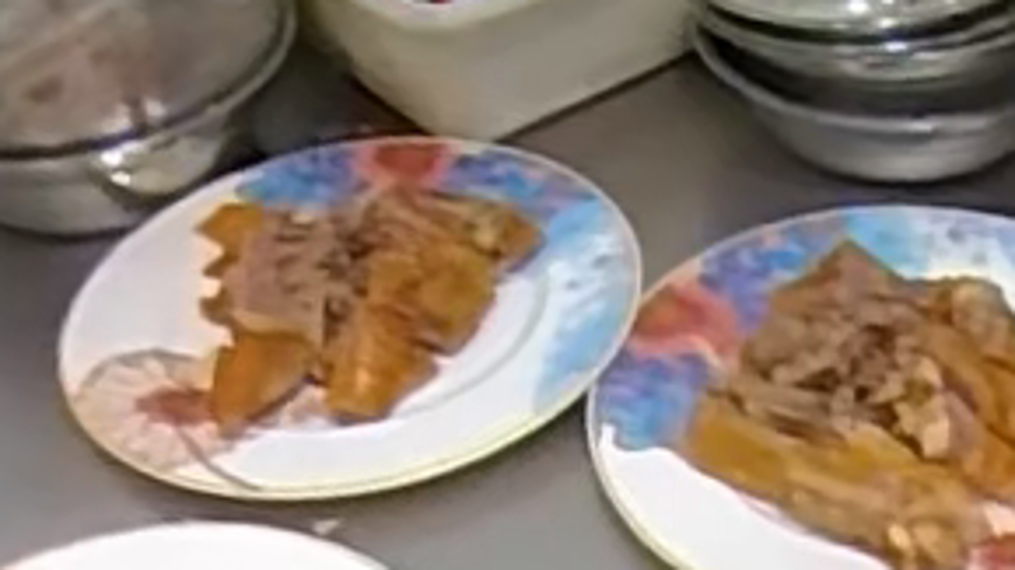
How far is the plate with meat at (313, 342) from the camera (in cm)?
89.3
